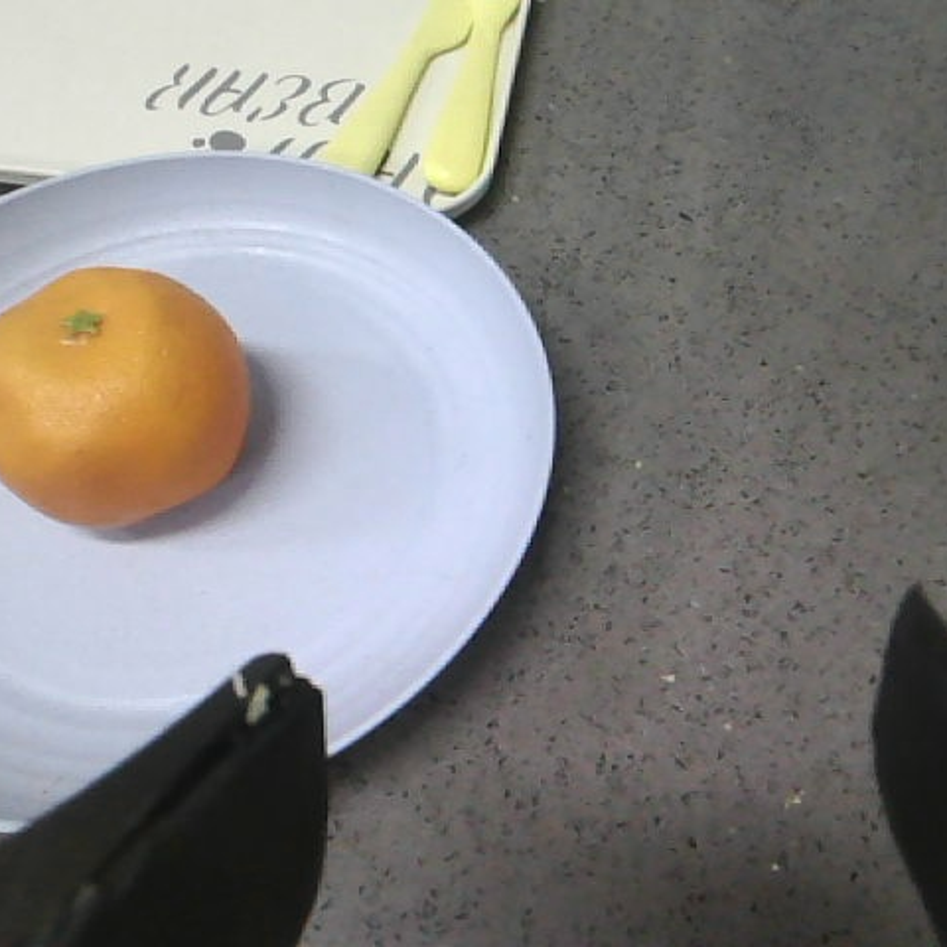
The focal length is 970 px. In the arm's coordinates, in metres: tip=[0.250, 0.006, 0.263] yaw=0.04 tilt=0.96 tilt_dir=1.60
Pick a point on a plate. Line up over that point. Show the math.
Plate: pixel (364, 537)
Where the gripper would land: (587, 928)
Error right in the picture ≈ -0.066 m
Error up in the picture ≈ 0.105 m
Picture right, in the arm's axes = (cos(yaw), sin(yaw)) = (cos(0.04), sin(0.04)) = (0.999, 0.040)
Picture up, in the arm's axes = (-sin(yaw), cos(yaw)) = (-0.040, 0.999)
Move = error right × picture right + error up × picture up = -0.066 × (0.999, 0.040) + 0.105 × (-0.040, 0.999) = (-0.070, 0.102) m
New position = tip + move = (0.250, 0.006) + (-0.070, 0.102) = (0.180, 0.108) m
Distance to move = √((-0.070)² + 0.102²) = 0.124 m
Lined up before the move (within 0.02 m)? 0.124 ≥ 0.02, so no
